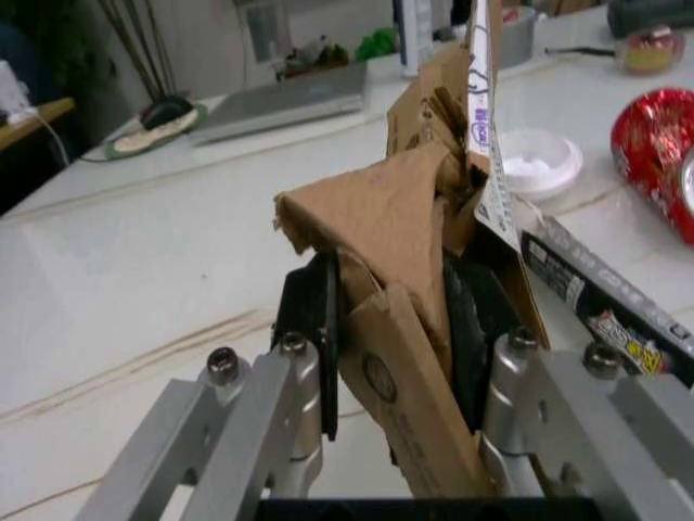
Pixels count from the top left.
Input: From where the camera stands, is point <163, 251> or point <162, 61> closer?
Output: point <163, 251>
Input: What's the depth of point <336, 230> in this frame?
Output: 11.9 centimetres
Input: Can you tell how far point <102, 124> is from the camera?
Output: 261.3 centimetres
